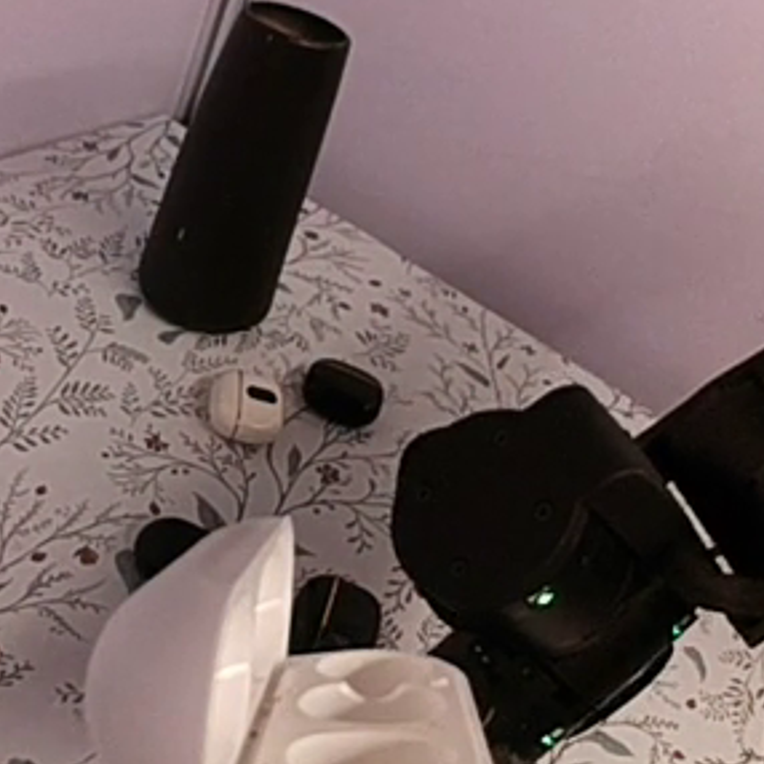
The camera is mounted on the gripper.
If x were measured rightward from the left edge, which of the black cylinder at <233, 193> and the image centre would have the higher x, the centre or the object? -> the centre
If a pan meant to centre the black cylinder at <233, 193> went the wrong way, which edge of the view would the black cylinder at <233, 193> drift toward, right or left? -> left
